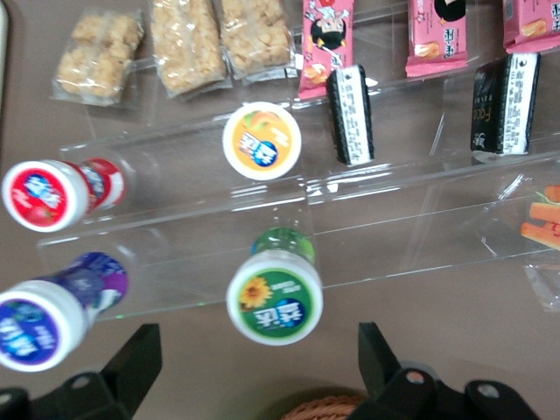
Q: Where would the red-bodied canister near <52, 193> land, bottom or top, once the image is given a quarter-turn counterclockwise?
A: bottom
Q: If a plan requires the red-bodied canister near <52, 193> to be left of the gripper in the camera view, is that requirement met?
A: yes
